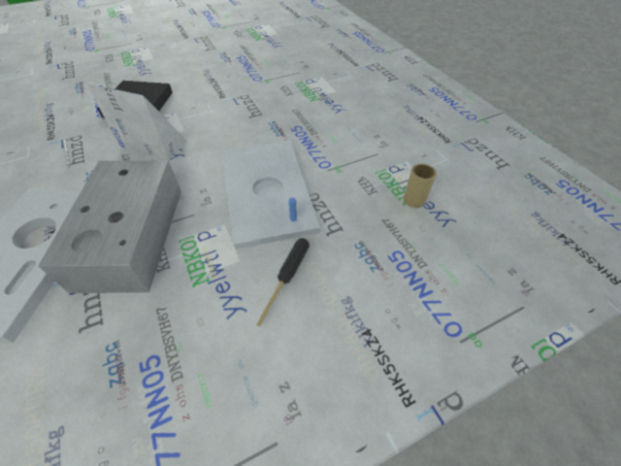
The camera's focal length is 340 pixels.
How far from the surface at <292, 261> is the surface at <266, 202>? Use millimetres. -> 100 mm.
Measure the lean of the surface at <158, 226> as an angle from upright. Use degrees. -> 0 deg.
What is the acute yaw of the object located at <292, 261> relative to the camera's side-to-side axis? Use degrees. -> 67 deg.
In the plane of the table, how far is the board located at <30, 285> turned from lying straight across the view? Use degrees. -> 83 deg.
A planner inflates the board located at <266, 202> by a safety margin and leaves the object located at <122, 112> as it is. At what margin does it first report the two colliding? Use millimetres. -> 71 mm.
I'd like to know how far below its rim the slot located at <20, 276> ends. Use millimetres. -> 6 mm.
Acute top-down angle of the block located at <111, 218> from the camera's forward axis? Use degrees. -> 1 deg.
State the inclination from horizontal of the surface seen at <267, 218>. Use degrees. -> 0 deg.
